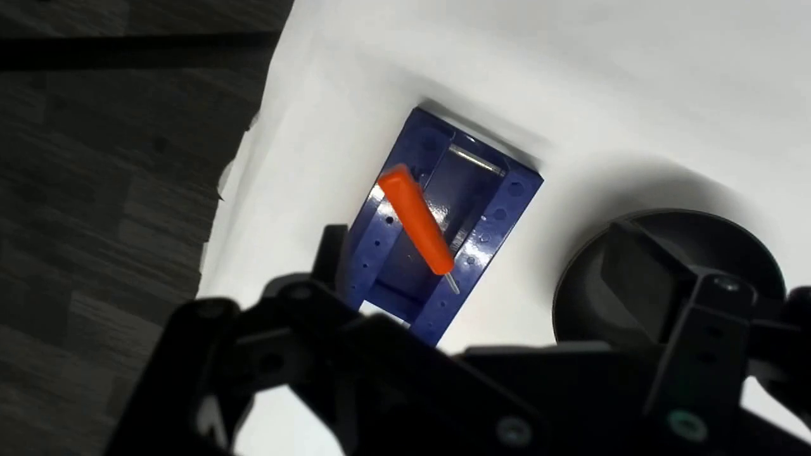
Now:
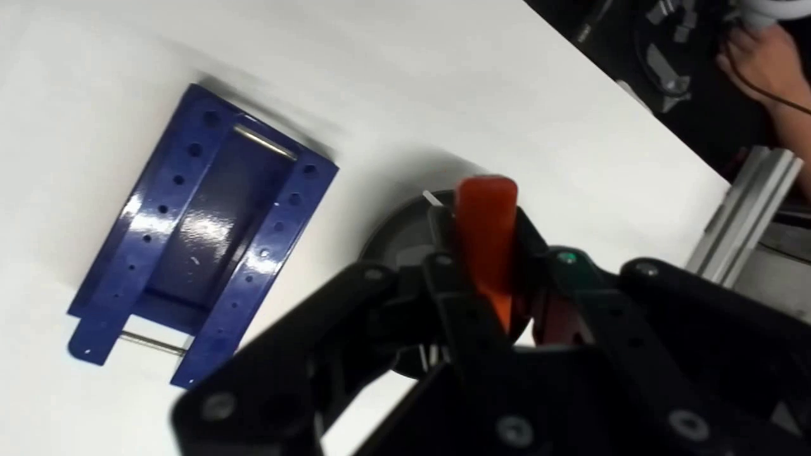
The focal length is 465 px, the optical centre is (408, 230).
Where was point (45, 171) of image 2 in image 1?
[306, 183]
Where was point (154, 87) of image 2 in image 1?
[387, 111]
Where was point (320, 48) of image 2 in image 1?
[534, 63]
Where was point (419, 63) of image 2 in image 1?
[641, 67]
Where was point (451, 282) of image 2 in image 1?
on the gripper
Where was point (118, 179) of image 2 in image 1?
[356, 190]
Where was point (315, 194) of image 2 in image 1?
[521, 206]
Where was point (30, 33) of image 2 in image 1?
[301, 75]
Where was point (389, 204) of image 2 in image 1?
[596, 216]
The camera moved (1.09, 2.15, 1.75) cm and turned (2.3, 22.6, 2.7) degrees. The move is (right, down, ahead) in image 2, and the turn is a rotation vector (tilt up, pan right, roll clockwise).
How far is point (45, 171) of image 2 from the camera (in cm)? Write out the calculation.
In image 1: (306, 183)
Lens distortion: small
With the camera's turn undone = (306, 183) rotated by (-2.3, -22.6, -2.7) degrees = (81, 206)
Parallax in x = 81 − 45 = 36 px
Pixels from centre = 81 − 408 = -327 px
Depth = (focal length × move right − pixels from centre × move ahead) ÷ parallax = (465 × 1.09 − (-327) × 1.75) ÷ 36 = (506.85 − (-572.25)) ÷ 36 = 1079.1 ÷ 36 = 30.0 cm
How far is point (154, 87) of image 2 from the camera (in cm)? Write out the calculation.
In image 1: (387, 111)
Lens distortion: small
With the camera's turn undone = (387, 111) rotated by (-2.3, -22.6, -2.7) degrees = (185, 125)
Parallax in y = 125 − 87 = 38 px
Pixels from centre = 125 − 230 = -105 px
Depth = (focal length × move down − pixels from centre × move ahead) ÷ parallax = (465 × 2.15 − (-105) × 1.75) ÷ 38 = (999.75 − (-183.75)) ÷ 38 = 1183.5 ÷ 38 = 31.1 cm
